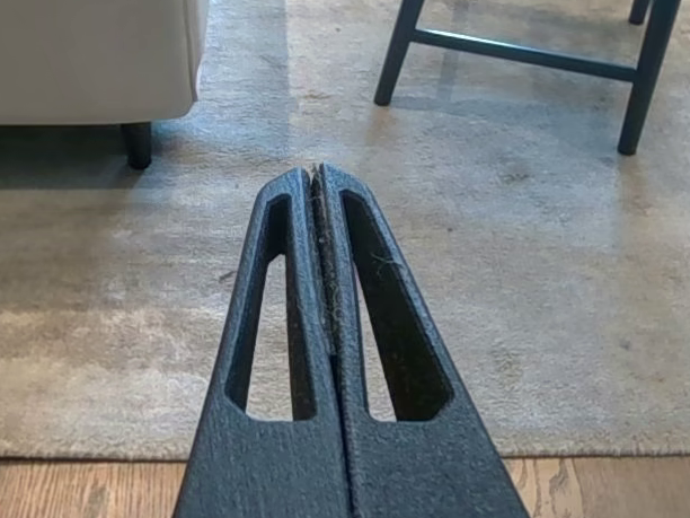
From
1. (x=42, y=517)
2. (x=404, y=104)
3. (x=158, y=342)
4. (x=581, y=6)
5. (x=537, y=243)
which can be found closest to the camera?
(x=42, y=517)

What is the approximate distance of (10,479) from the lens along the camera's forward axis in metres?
0.75

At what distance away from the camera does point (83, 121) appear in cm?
88.4

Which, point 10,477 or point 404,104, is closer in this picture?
point 10,477

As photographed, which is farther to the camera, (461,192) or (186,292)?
(461,192)

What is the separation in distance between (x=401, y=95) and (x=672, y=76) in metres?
0.45

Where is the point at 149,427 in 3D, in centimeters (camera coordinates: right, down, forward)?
(-21.9, 18.6, 79.4)

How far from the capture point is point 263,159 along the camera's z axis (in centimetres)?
106.6

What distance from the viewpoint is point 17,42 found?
784mm

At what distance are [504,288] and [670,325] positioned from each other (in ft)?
0.65

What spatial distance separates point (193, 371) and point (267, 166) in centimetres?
34.1

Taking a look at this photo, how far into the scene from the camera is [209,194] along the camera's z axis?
101.6cm

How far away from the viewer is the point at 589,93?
121.8 centimetres

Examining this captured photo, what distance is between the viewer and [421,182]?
1062 mm

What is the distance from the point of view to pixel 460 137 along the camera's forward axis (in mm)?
1131

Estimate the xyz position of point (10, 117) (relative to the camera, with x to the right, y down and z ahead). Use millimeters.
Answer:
(-421, -176, 862)

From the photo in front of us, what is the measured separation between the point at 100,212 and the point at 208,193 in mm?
152

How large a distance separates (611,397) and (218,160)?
1.968ft

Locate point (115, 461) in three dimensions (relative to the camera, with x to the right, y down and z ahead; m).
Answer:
(-0.251, 0.219, 0.774)

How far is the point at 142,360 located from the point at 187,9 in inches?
16.17

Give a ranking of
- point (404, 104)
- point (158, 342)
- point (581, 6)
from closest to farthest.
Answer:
point (158, 342), point (404, 104), point (581, 6)

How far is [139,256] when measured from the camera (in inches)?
36.88

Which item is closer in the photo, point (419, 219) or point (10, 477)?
point (10, 477)
